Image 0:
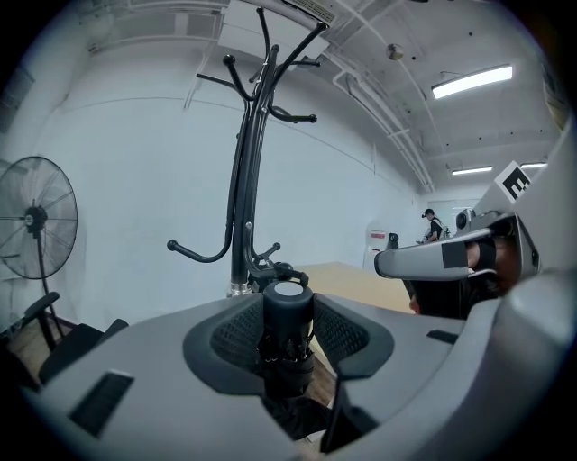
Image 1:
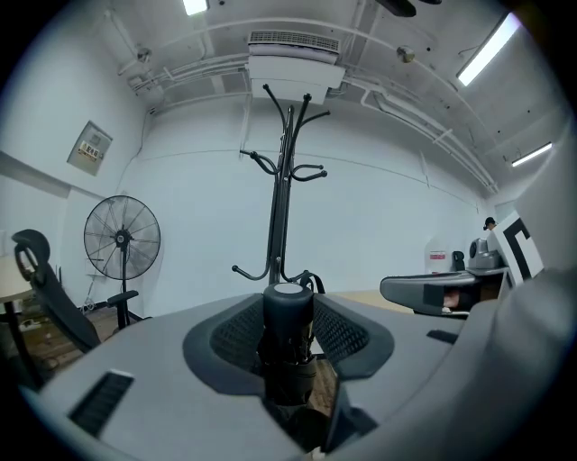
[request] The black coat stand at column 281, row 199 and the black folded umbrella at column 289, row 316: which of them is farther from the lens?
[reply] the black coat stand
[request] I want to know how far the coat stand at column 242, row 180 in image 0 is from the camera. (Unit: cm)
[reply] 23.8 centimetres
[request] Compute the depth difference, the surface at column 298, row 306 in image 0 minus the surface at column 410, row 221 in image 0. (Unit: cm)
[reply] -309.6 centimetres
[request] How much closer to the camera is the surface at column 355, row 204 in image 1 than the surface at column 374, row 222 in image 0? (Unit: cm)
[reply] 66.1 centimetres
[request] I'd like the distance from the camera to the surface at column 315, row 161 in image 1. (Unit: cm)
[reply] 147.2 centimetres
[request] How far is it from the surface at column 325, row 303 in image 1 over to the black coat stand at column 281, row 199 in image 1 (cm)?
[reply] 37.1 centimetres
